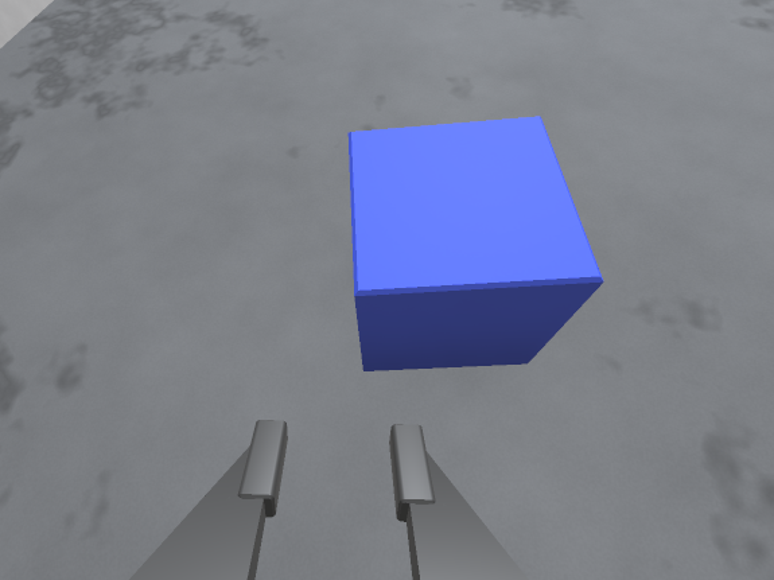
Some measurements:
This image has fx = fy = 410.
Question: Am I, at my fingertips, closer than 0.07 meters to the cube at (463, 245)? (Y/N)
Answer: Y

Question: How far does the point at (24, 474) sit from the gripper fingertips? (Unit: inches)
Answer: 4 inches

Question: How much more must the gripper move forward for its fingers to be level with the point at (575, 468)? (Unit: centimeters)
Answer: 1 centimeter

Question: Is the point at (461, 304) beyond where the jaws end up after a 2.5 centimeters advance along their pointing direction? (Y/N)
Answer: N

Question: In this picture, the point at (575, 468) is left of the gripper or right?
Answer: right

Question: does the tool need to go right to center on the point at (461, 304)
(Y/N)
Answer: Y

